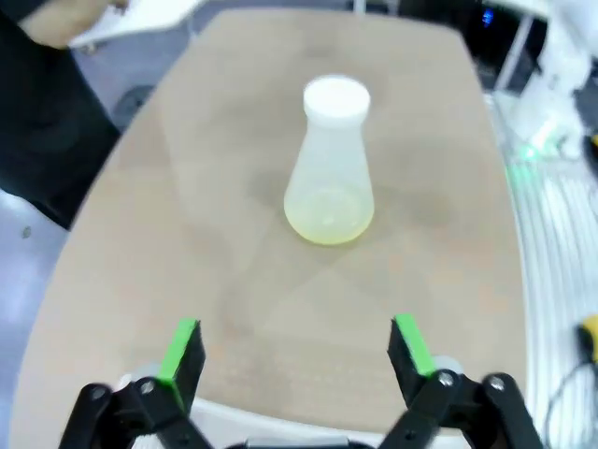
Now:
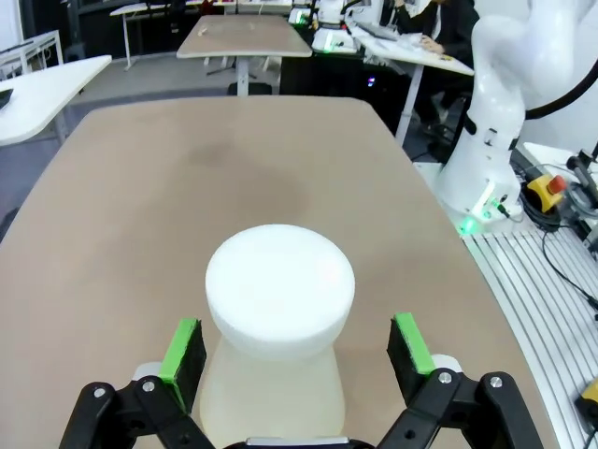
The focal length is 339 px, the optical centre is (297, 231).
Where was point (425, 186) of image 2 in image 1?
[484, 105]
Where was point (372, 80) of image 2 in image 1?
[488, 16]
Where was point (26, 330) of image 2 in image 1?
[173, 151]
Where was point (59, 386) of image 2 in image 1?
[194, 182]
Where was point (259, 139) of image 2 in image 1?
[361, 48]
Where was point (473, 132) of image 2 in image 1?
[540, 75]
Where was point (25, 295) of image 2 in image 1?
[174, 130]
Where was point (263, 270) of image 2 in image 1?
[333, 91]
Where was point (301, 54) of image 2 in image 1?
out of view
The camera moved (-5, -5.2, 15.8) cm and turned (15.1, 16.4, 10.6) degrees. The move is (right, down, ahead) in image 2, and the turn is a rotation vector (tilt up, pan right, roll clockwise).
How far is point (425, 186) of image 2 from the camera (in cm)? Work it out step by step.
Match in image 1: (484, 105)
Lens distortion: too large to triangulate
Estimated depth ≈ 46.4 cm
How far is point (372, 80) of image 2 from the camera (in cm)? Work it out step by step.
Match in image 1: (488, 16)
Lens distortion: too large to triangulate
Estimated depth ≈ 235.4 cm
